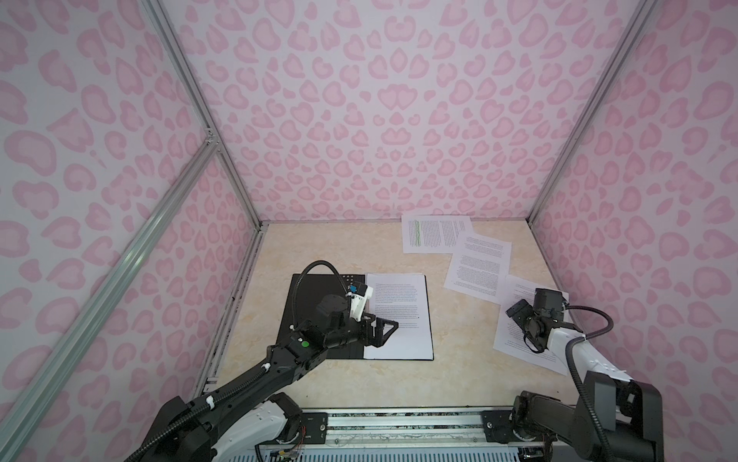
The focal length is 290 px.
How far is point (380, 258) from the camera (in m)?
1.11
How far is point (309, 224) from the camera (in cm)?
123.3
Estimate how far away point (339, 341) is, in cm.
66.3
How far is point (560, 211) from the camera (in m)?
1.10
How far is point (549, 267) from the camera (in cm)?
113.4
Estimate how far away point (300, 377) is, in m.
0.58
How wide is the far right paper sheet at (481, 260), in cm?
22.1
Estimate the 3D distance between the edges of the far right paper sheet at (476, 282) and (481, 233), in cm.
23.9
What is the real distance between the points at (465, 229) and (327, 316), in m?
0.81
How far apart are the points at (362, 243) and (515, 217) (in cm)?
68.6
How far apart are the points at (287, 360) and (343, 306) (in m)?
0.15
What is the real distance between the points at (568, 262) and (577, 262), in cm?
5.1
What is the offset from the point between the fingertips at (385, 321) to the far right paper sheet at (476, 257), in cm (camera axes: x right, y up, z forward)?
36.0, 15.8, 33.2
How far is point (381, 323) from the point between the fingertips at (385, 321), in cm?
10.1
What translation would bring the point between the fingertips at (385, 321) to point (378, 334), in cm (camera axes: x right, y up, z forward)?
-1.7, -0.4, -10.3
